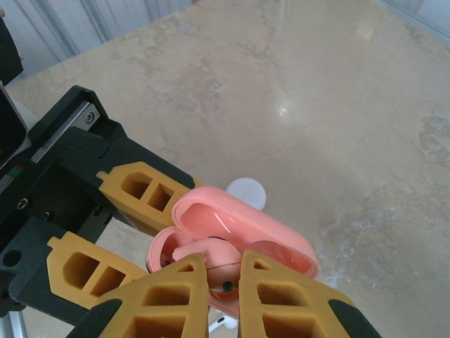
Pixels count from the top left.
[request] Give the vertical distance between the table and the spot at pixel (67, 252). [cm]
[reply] It's 22.9 centimeters up.
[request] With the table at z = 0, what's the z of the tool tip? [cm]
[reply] The tips are 22.7 centimeters up.
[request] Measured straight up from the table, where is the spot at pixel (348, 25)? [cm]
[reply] It's 0.0 centimeters up.
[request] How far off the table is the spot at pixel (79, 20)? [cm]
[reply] Its height is 1.9 centimeters.
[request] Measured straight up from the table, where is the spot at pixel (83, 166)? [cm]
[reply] Its height is 23.2 centimeters.
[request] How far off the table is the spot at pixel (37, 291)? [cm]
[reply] It's 22.8 centimeters up.
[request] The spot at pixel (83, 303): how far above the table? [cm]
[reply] It's 22.4 centimeters up.
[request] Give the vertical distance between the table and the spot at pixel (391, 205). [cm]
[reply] It's 0.0 centimeters up.
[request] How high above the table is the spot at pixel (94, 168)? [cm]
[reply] Its height is 23.1 centimeters.
